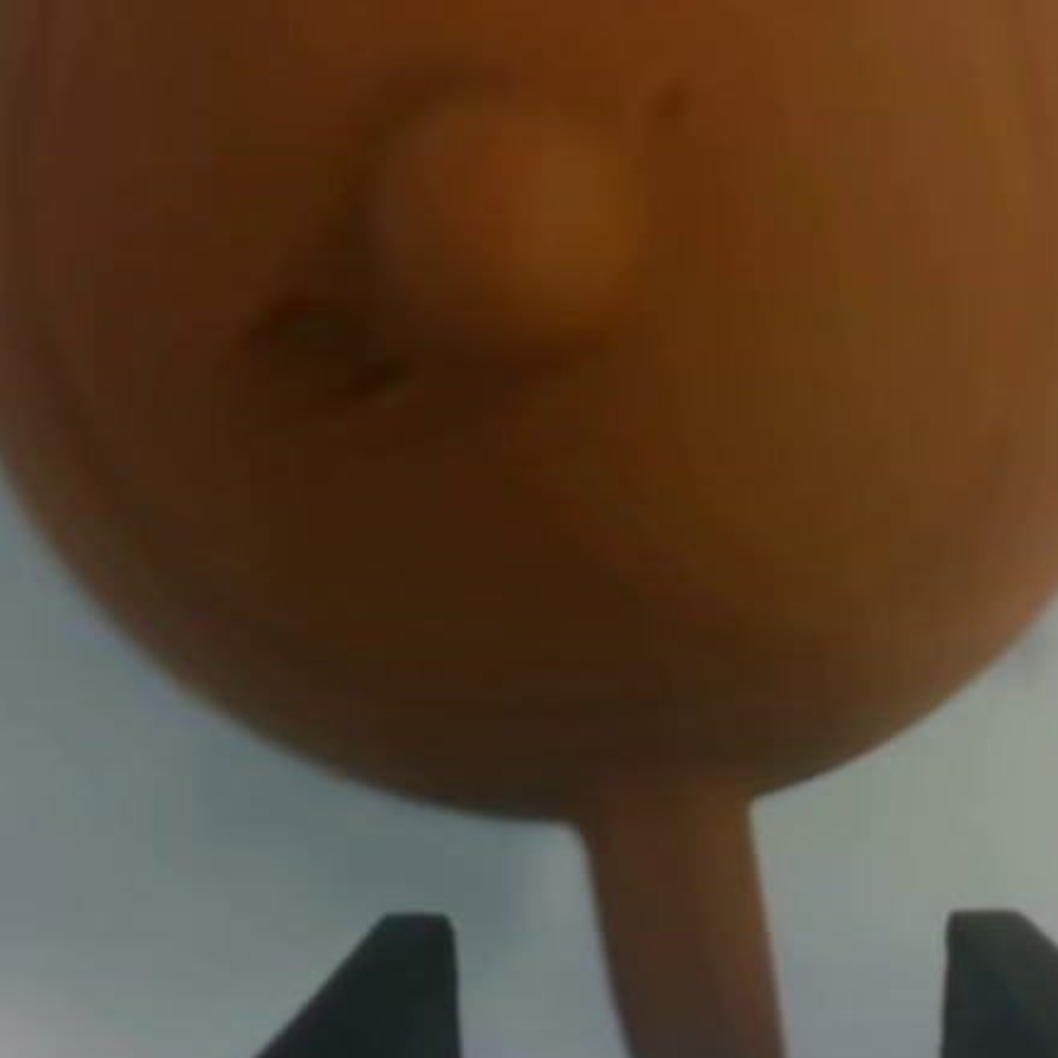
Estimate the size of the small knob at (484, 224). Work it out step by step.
Physical size ≈ 1.5 cm
Opposite edges: (374, 224), (641, 224)
Apparent size = 641 - 374 = 267 px
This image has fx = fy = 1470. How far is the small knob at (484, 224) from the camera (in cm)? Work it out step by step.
Depth = focal length * physical size / apparent size = 1470 * 1.5 / 267 = 8.3 cm
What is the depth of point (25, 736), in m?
0.172
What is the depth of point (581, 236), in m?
0.082
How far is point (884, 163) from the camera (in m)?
0.088
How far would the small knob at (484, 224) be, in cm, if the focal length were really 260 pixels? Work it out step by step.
Depth = focal length * physical size / apparent size = 260 * 1.5 / 267 = 1.5 cm
